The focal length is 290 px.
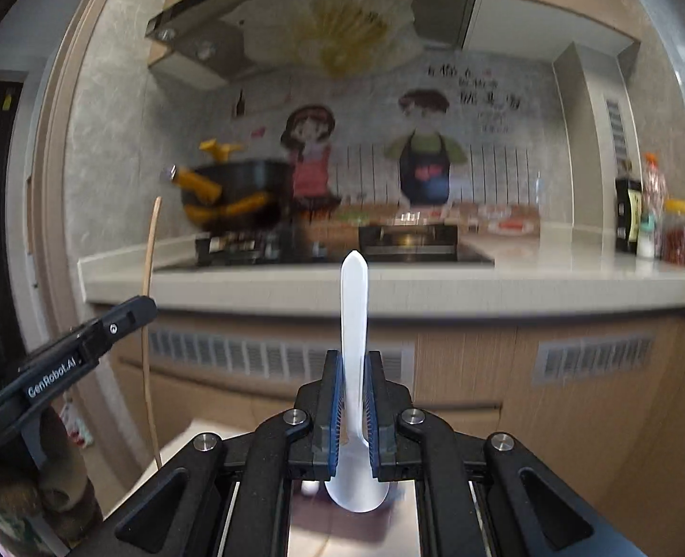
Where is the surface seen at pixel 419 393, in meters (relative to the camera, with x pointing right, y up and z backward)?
(0.116, -0.175, -0.411)

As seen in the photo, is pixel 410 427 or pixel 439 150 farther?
pixel 439 150

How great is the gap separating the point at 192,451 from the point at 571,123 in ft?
3.78

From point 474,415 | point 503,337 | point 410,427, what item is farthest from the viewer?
point 474,415

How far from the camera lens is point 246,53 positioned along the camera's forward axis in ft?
2.31

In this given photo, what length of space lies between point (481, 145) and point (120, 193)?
1.12 metres

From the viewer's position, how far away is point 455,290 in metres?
0.35

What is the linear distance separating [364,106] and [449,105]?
28.5cm

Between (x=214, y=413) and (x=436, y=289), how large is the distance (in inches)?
19.77

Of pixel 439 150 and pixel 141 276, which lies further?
pixel 439 150

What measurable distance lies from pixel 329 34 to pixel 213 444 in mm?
882

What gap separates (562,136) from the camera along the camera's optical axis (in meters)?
0.71

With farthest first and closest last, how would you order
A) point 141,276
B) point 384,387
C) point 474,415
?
point 141,276
point 474,415
point 384,387

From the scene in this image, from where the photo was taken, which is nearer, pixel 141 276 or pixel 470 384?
pixel 470 384

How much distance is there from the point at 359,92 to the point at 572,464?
1.20m

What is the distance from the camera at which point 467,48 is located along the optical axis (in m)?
0.70

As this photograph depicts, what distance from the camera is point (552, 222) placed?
2.589ft

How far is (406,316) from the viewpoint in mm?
393

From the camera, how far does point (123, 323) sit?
14.7cm

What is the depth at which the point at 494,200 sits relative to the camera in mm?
829

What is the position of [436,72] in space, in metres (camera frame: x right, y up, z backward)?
(0.310, 0.698, -0.772)

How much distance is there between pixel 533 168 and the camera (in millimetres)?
768

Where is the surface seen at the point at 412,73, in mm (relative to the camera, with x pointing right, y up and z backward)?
(229, 693, -793)
